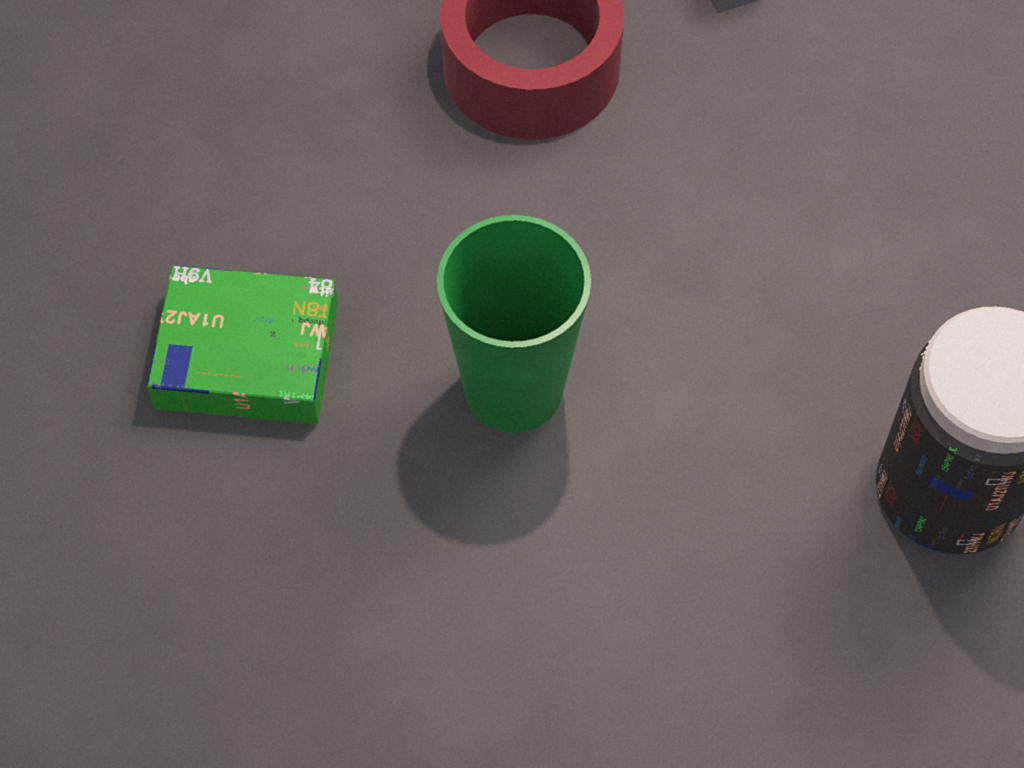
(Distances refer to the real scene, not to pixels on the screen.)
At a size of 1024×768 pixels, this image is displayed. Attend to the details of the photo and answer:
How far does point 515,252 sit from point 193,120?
0.818 ft

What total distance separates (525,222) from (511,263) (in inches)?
1.36

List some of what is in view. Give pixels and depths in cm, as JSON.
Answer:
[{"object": "cup", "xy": [514, 303], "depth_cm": 105.2}]

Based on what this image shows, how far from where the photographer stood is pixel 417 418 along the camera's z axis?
1.07 meters

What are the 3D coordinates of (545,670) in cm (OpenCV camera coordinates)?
(1.7, 14.2, 100.4)

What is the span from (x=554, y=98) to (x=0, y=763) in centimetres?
45.9

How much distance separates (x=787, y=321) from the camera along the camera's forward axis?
1097 mm

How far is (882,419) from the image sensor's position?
106.9 centimetres

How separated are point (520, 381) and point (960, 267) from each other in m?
0.28

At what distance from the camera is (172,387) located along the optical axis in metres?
1.05

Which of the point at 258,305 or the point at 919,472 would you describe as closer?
the point at 919,472

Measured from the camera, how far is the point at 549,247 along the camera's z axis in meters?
1.00

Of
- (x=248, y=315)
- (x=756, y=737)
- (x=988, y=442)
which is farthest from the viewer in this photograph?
(x=248, y=315)

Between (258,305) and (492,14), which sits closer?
(258,305)

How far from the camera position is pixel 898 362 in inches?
42.73

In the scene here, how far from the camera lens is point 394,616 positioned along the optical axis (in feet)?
3.34

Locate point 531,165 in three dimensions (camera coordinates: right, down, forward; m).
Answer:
(0.011, -0.124, 1.145)

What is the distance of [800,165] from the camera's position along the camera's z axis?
3.756 feet
